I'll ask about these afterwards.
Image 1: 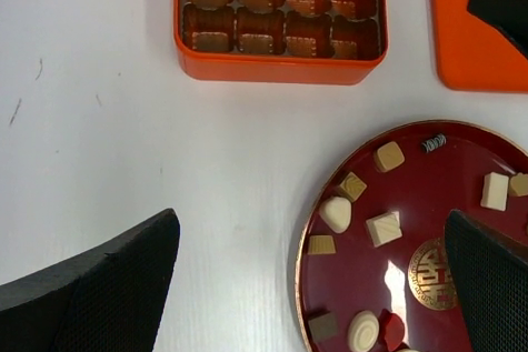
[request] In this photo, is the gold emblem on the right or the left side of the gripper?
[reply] right
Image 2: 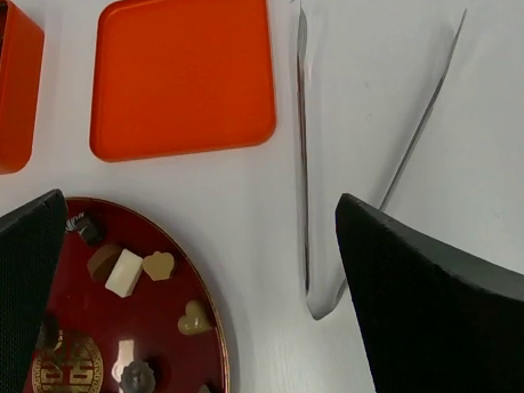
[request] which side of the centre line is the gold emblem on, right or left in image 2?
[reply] left
